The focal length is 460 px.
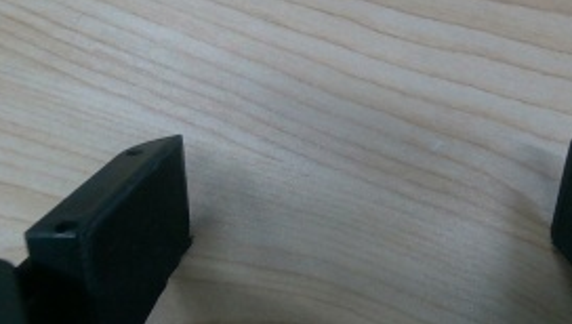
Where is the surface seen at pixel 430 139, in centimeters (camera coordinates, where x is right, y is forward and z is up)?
(3.6, 11.1, 0.5)

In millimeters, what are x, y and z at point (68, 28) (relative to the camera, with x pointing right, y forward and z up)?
(-62, 135, 39)

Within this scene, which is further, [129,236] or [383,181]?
[383,181]

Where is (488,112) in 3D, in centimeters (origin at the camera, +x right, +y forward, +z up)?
(5.2, 11.2, 1.3)

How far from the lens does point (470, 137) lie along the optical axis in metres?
0.110

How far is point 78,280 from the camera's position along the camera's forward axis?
0.064 m

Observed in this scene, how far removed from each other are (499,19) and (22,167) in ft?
0.434

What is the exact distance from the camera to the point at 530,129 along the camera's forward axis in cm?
10.9

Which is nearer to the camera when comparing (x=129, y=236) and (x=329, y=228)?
(x=129, y=236)

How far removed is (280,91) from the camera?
0.120 meters

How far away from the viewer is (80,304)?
0.065 m

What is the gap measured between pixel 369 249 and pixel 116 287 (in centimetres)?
5.3

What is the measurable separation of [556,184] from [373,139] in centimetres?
4.4

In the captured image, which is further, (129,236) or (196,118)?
(196,118)

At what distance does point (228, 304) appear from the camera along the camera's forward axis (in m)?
0.099

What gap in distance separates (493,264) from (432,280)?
0.046 ft

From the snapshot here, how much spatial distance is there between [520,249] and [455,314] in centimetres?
2.1

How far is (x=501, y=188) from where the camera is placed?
0.104 m

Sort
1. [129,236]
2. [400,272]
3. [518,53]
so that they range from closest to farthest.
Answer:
1. [129,236]
2. [400,272]
3. [518,53]

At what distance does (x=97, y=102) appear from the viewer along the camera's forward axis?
12.4 cm

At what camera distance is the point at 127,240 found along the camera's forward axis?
7.2 cm

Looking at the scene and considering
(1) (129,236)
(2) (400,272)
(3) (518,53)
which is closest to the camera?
(1) (129,236)

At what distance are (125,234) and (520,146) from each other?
9.1 cm
